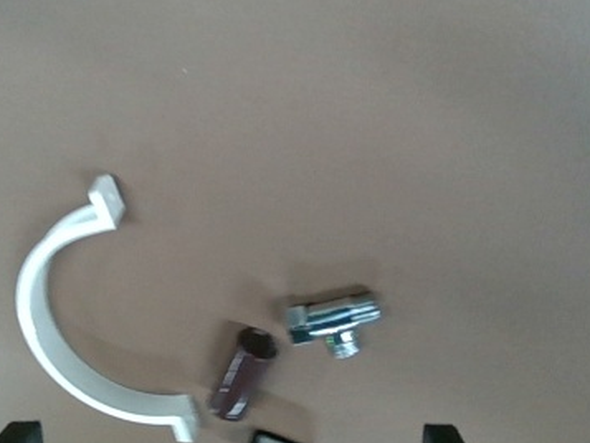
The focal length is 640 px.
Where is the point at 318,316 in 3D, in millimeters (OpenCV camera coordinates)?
(14, 60, 405)

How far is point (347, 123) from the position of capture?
0.36m

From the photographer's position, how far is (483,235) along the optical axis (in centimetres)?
38.8

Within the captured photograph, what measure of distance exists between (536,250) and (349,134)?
0.438ft

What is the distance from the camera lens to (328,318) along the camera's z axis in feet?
1.32

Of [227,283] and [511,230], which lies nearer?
[511,230]

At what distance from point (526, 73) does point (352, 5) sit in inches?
3.92

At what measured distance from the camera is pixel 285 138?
1.221 ft

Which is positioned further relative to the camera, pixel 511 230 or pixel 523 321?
pixel 523 321

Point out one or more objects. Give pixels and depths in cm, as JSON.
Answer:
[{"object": "white clamp", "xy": [61, 344], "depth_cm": 45.0}]

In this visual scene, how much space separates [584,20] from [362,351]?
239 mm

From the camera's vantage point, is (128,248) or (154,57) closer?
(154,57)

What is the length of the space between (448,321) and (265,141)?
0.17 meters

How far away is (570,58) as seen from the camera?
1.114 feet

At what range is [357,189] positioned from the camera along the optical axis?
38.2 cm

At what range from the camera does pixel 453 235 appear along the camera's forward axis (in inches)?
15.34

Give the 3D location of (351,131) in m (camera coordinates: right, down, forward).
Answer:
(0.032, -0.051, 0.367)

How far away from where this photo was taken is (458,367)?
431 mm
